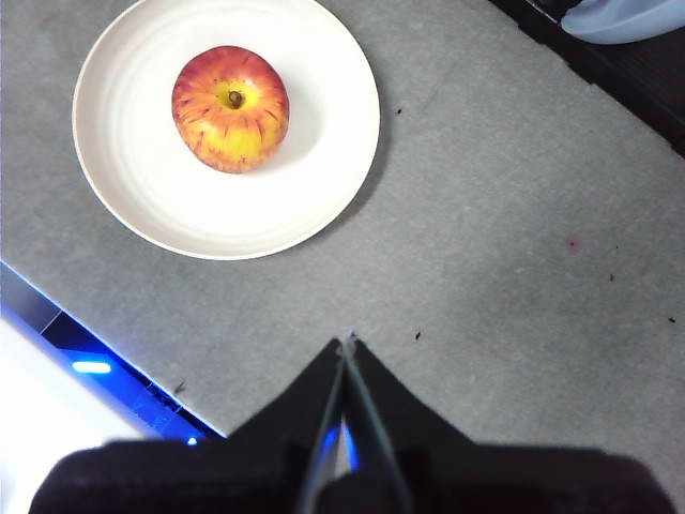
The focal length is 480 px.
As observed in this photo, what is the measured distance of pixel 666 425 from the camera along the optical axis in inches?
13.28

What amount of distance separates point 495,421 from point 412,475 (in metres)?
0.290

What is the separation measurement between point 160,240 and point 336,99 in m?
0.156

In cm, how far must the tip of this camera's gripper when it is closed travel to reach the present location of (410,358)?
20.7

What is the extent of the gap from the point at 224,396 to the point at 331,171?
16.8cm

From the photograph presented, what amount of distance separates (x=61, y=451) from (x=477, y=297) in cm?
28.9

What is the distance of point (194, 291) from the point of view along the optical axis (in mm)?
328

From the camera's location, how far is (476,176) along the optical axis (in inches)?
13.89

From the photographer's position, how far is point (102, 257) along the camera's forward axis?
0.326 m

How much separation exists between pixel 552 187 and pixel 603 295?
0.278 ft

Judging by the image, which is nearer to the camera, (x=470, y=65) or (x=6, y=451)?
(x=6, y=451)

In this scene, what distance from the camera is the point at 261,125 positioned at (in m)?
0.293

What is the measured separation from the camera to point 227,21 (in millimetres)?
351

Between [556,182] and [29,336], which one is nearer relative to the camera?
[29,336]

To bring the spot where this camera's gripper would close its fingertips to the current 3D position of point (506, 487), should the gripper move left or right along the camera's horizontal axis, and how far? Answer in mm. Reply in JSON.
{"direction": "right", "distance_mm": 17}

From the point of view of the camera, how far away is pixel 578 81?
368 mm

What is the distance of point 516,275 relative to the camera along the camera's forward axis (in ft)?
1.130

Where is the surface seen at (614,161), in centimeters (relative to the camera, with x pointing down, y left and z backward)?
(-7.0, -19.7, -36.2)

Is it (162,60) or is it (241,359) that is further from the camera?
(162,60)

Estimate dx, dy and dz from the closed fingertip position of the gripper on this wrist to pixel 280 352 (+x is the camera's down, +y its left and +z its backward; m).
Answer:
(0.040, 0.047, -0.193)

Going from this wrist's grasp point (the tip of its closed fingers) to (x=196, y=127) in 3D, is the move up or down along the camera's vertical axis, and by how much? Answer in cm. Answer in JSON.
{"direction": "up", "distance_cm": 10.1}

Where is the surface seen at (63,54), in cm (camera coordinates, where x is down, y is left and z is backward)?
(-14.3, 20.4, -34.3)

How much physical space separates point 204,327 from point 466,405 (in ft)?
0.606

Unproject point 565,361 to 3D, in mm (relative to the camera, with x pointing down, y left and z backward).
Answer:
(74, -150, -338)

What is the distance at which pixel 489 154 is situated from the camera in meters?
0.356
